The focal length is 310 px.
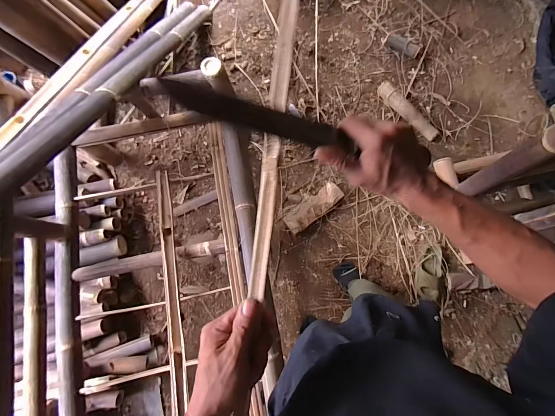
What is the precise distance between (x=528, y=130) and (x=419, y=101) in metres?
0.522

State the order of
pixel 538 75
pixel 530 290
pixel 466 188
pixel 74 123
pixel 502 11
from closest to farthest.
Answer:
1. pixel 530 290
2. pixel 74 123
3. pixel 466 188
4. pixel 538 75
5. pixel 502 11

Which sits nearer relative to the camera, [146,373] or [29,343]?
[29,343]

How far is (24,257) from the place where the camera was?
1025 mm

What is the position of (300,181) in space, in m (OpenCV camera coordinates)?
(0.115, -0.125, 1.454)

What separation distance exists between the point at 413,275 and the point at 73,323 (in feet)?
4.152

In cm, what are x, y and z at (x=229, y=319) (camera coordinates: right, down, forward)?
(-5.0, 12.2, 35.0)

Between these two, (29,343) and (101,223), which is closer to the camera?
(29,343)

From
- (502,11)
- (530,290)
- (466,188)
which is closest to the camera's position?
(530,290)

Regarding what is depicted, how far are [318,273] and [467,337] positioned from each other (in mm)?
680

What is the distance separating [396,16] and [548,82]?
795 mm

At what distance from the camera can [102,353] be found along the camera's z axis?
1.288m

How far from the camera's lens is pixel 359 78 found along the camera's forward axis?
1.552m

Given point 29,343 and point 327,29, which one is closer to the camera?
point 29,343

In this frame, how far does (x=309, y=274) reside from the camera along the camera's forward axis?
137.4cm

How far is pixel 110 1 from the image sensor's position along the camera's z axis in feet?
5.129

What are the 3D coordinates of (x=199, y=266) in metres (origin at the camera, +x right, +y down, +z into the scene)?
(-0.335, 0.259, 1.432)

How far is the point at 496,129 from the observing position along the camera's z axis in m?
1.370

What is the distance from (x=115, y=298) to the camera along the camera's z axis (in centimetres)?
135.3

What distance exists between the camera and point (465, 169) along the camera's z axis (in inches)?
50.23

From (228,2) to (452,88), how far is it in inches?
49.08

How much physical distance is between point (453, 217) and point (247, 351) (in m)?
0.270

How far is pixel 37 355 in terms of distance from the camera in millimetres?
979
